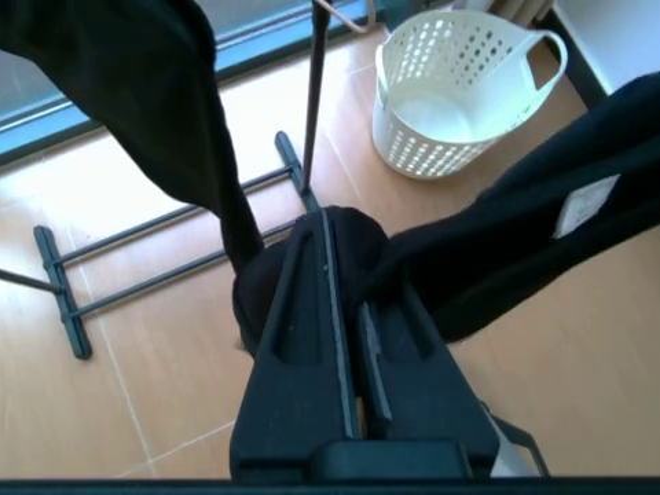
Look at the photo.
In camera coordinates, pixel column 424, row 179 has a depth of 131.2 centimeters.
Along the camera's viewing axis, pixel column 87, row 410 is 109.3 centimeters out.
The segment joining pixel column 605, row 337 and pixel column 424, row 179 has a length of 65.6 centimeters.
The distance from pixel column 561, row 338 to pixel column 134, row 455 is 116.0 centimeters.
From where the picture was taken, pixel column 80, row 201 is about 119.9 centimeters away.
